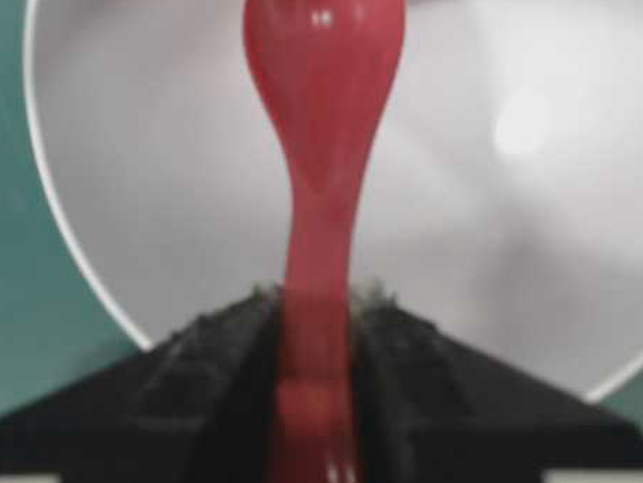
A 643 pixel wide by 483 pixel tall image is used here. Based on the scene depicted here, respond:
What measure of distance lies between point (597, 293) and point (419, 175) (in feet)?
0.19

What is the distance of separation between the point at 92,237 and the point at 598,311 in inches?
4.46

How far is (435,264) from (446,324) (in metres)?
0.02

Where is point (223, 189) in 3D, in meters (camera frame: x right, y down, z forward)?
(-0.025, -0.013, 0.237)

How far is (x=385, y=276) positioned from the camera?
235 mm

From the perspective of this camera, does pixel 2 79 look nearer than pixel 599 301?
No

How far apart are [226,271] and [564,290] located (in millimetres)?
82

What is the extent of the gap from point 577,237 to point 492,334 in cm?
3.0

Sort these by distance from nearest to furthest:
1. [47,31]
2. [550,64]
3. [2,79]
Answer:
[47,31]
[550,64]
[2,79]

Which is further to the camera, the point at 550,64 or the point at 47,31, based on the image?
the point at 550,64

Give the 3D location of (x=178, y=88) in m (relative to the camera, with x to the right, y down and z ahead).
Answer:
(-0.035, -0.038, 0.228)

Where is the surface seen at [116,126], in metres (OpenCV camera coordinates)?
(-0.048, -0.027, 0.214)

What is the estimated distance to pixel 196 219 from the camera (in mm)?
230

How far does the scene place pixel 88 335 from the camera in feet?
0.93

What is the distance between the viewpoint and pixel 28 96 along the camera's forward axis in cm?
19.4

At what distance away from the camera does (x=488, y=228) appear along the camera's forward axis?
0.23 meters

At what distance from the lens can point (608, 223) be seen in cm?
21.1

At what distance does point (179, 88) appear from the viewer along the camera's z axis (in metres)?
0.23

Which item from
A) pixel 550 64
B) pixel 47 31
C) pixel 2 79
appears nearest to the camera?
pixel 47 31

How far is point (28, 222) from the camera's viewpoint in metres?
0.28

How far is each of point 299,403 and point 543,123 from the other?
11.2 cm

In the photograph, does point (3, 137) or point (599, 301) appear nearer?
point (599, 301)

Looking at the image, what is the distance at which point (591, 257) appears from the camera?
211 mm
